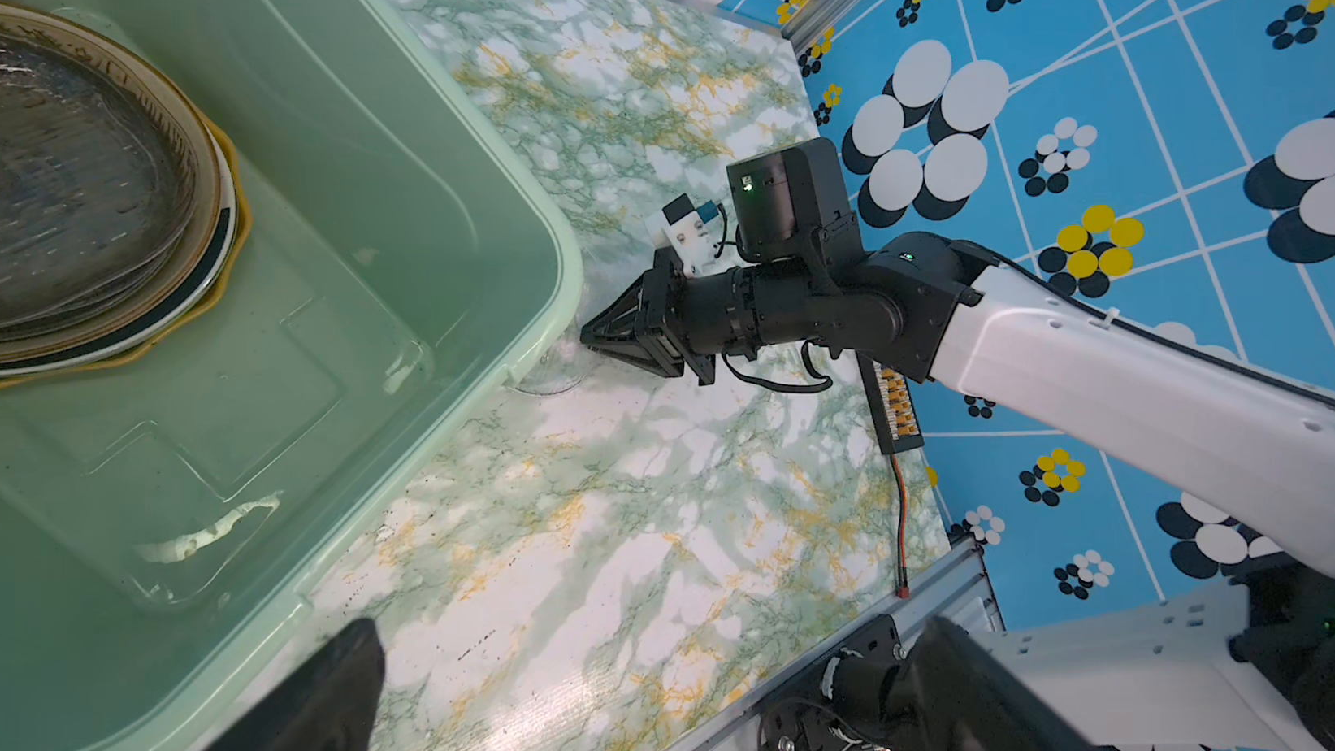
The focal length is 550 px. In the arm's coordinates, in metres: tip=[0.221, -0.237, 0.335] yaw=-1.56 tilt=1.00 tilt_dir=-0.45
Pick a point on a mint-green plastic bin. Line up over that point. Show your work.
Mint-green plastic bin: at (62, 477)
Where the gripper would land: (346, 596)
Gap right in the image ≈ -0.145 m
Gap up in the image ≈ 0.057 m
Image right, in the arm's axes = (cos(yaw), sin(yaw)) = (cos(-1.56), sin(-1.56)) = (0.011, -1.000)
Image up, in the arm's axes = (-sin(yaw), cos(yaw)) = (1.000, 0.011)
Move = gap right · image right + gap up · image up = -0.145 · (0.011, -1.000) + 0.057 · (1.000, 0.011) = (0.055, 0.146) m
Goal = tip + move = (0.221, -0.237) + (0.055, 0.146) = (0.276, -0.091) m
Length of the move = √(0.055² + 0.146²) = 0.156 m
Already lined up (within 0.02 m)? 0.156 ≥ 0.02, so no
